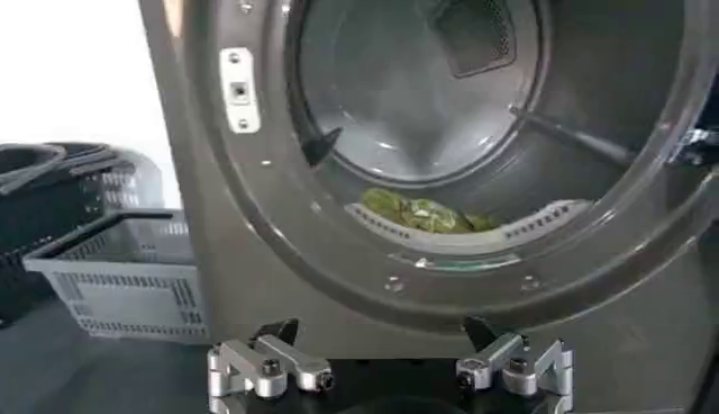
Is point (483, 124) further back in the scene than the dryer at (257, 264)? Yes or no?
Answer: yes
